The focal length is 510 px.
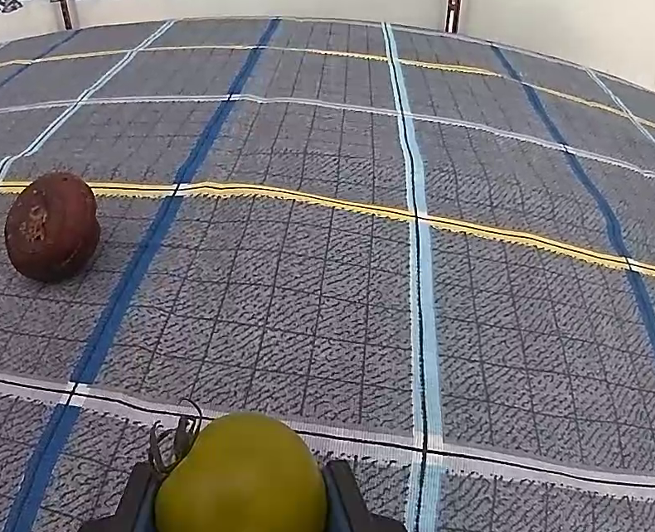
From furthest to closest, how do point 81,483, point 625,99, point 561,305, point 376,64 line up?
point 625,99, point 376,64, point 561,305, point 81,483

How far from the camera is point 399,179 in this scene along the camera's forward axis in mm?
236

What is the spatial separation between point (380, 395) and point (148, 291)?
8.7cm

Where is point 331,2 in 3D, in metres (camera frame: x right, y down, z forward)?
(0.016, -0.316, 0.552)

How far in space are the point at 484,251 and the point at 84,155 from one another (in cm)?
20.1

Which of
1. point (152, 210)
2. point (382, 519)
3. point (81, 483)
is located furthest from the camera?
point (152, 210)

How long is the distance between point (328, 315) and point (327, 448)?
50 millimetres

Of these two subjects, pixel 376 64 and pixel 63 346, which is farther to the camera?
pixel 376 64

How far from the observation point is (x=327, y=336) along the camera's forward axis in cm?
16.2

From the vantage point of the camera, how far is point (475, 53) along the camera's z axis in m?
0.42

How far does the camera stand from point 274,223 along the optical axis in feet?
0.66

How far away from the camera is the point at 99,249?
187mm

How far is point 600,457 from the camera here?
135 mm

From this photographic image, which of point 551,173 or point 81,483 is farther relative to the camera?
point 551,173

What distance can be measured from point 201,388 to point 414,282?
0.09 meters

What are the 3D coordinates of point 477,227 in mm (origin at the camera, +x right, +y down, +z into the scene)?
(65, -18, 213)

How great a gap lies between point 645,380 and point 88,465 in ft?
0.62

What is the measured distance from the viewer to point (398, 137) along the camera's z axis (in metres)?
0.27

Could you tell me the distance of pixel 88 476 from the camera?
0.12 meters

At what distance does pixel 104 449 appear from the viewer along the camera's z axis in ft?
0.40

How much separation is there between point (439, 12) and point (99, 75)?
1.309ft

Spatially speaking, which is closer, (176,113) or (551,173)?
(551,173)

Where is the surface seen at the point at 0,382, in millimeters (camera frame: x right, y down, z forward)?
(-105, 35, 136)
